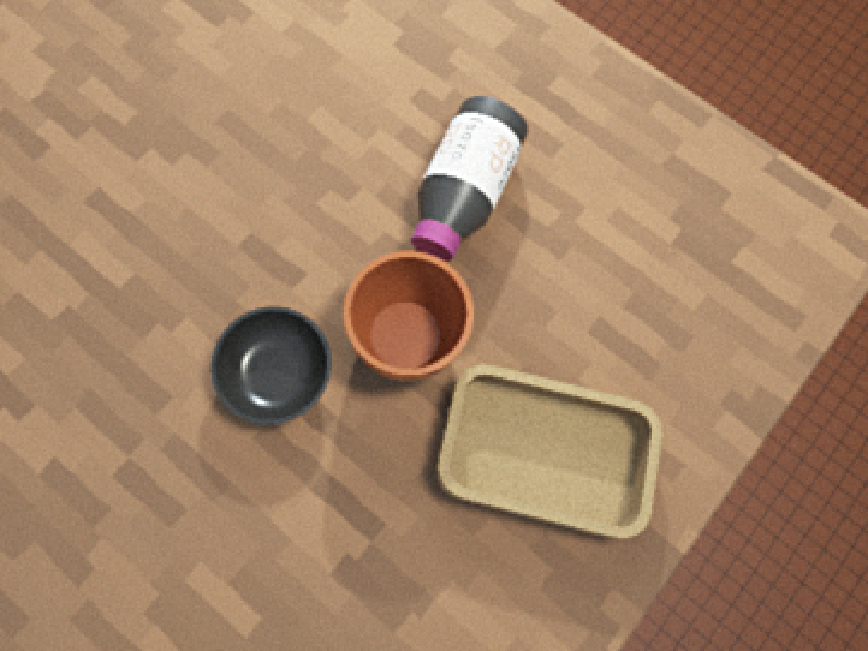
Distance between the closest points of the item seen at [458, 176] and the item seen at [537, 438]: 7.2 cm
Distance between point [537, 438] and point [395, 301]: 12.7 cm
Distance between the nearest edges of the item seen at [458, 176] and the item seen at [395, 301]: 1.6 cm
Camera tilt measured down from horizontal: 73 degrees
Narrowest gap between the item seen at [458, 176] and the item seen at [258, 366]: 8.3 cm
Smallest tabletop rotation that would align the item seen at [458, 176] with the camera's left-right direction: 66 degrees
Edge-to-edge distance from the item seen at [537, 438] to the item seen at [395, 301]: 1.1 cm
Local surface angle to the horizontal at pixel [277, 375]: 0 degrees
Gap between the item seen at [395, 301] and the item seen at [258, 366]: 1.5 cm
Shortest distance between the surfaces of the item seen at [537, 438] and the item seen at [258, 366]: 7.7 cm
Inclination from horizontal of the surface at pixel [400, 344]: 0 degrees
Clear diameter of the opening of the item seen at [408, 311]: 7.0 cm
